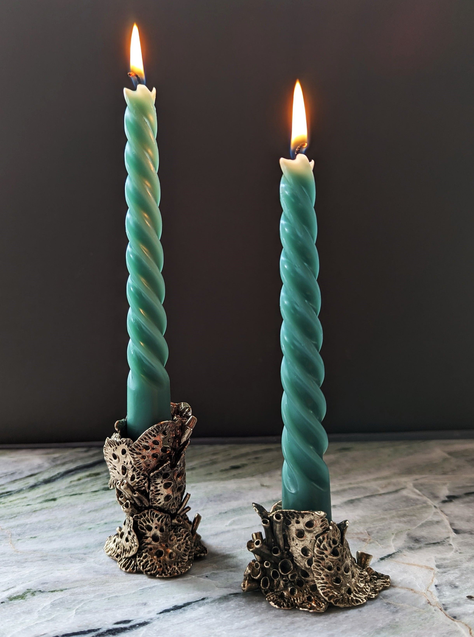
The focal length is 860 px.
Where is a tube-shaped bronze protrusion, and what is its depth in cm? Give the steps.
Location: (278, 530)
Opposite edges: (277, 512), (280, 550)
Apparent size = sqrt((280 - 277)^2 + (550 - 512)^2) = 38 px
Physical size ≈ 1.9 cm
Distance from the camera = focal length * physical size / apparent size = 860 * 1.9 / 38 = 43.0 cm
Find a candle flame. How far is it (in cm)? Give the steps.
Location: (298, 122)
Opposite edges: (298, 80), (299, 152)
Apparent size = sqrt((299 - 298)^2 + (152 - 80)^2) = 72 px
Physical size ≈ 3.7 cm
Distance from the camera = focal length * physical size / apparent size = 860 * 3.7 / 72 = 44.2 cm
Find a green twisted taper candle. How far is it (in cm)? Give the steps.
Location: (302, 343)
Opposite edges: (292, 136), (305, 509)
Apparent size = sqrt((305 - 292)^2 + (509 - 136)^2) = 373 px
Physical size ≈ 18.8 cm
Distance from the camera = focal length * physical size / apparent size = 860 * 18.8 / 373 = 43.3 cm
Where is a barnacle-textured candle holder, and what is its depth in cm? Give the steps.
Location: (153, 498)
Opposite edges: (154, 576), (171, 404)
Apparent size = sqrt((171 - 154)^2 + (576 - 404)^2) = 173 px
Physical size ≈ 9.4 cm
Distance from the camera = focal length * physical size / apparent size = 860 * 9.4 / 173 = 46.7 cm
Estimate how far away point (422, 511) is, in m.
0.538
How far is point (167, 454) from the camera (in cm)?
46.6
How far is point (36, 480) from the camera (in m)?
0.603
